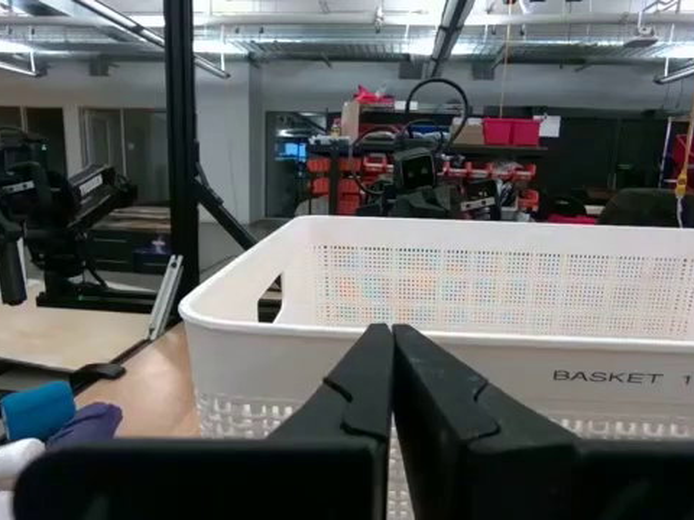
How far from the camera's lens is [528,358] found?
13.6 centimetres

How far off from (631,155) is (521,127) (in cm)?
195.5

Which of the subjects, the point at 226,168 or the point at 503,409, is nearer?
the point at 503,409

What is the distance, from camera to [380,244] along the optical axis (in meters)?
0.408

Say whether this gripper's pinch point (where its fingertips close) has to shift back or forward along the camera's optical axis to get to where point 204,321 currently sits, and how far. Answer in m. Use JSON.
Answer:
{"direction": "forward", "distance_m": 0.027}

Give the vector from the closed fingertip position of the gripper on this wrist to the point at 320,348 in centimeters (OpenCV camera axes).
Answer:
(-1.7, 0.7, 2.6)

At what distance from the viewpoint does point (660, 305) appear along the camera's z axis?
399 millimetres

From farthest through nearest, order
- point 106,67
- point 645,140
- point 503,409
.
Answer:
point 106,67
point 645,140
point 503,409

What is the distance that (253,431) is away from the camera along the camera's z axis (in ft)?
0.476

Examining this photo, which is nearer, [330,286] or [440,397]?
[440,397]

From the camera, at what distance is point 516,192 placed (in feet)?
7.067

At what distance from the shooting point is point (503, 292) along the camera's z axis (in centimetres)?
40.7

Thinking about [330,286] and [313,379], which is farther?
[330,286]

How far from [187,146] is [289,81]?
14.623 feet

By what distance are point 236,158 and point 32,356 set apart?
4.586 meters

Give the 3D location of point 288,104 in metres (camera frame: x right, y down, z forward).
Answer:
(-0.615, -1.624, 4.883)

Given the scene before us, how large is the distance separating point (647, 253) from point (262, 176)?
4.853m

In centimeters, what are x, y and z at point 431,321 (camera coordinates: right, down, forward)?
(7.5, 5.4, 41.5)

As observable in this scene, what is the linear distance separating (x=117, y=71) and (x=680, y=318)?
17.873ft

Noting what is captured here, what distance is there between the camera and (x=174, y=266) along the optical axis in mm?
766

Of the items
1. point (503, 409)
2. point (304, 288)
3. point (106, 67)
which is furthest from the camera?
point (106, 67)

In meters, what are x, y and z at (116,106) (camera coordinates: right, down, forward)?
(-2.382, -1.588, 4.777)

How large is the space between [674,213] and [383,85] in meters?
3.138

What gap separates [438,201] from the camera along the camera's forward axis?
581 millimetres

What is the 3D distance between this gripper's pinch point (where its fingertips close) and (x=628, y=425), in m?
0.081

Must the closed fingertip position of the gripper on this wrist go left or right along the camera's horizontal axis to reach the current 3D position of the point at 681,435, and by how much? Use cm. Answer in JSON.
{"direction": "right", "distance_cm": 8.6}

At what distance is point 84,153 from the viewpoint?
4892 mm
